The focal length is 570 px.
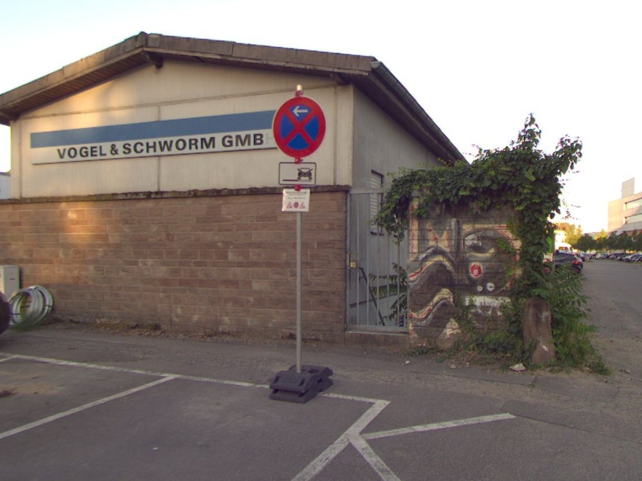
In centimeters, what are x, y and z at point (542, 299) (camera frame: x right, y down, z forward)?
(266, 69, 680)

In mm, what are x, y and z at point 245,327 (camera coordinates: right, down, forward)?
(-1167, 1302, 8823)

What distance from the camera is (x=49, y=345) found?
8.00 meters

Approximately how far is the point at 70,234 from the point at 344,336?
5.39 metres

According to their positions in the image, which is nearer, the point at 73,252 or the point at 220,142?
the point at 220,142

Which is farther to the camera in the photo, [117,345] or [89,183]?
[89,183]

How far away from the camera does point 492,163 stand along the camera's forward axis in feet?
23.5

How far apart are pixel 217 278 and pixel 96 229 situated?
258 centimetres

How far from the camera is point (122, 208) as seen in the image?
384 inches

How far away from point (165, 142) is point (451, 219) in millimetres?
5047

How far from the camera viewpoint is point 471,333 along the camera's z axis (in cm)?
752

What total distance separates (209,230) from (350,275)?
7.93 feet

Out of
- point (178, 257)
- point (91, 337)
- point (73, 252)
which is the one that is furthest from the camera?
point (73, 252)

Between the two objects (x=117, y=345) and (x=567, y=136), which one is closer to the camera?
(x=567, y=136)

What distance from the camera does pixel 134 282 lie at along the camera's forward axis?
962 centimetres

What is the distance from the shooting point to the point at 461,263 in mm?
7584

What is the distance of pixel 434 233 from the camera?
306 inches

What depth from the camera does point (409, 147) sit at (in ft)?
38.9

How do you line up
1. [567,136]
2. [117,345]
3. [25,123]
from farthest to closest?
[25,123] → [117,345] → [567,136]

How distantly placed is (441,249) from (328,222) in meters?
1.70

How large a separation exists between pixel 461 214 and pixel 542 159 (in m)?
1.22

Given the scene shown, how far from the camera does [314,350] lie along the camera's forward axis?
25.5 ft

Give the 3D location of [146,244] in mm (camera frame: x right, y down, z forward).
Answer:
(-2917, 70, 9552)
